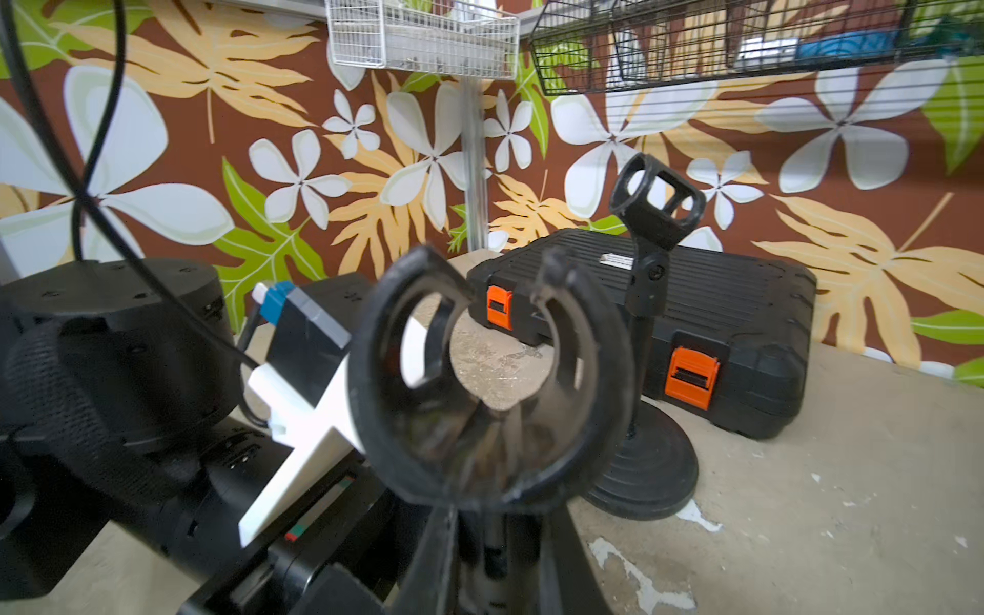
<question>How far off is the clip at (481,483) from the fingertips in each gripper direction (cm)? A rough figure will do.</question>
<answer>Left 0 cm, up 4 cm and back 2 cm.</answer>
